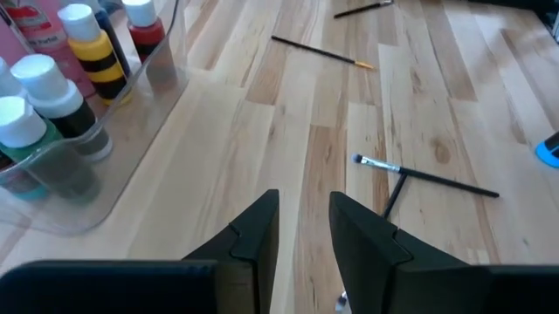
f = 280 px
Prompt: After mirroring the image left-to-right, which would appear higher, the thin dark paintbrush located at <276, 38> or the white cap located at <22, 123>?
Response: The thin dark paintbrush.

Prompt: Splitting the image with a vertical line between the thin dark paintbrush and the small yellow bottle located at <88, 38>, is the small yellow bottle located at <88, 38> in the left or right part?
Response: Left.

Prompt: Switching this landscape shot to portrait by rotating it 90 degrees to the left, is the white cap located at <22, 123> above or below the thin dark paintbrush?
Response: Below.

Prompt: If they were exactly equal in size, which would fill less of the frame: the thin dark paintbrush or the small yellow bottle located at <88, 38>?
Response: The thin dark paintbrush.

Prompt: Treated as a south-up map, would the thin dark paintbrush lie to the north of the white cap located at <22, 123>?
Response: No.

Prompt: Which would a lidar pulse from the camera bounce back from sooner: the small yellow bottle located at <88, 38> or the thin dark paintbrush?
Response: The small yellow bottle.

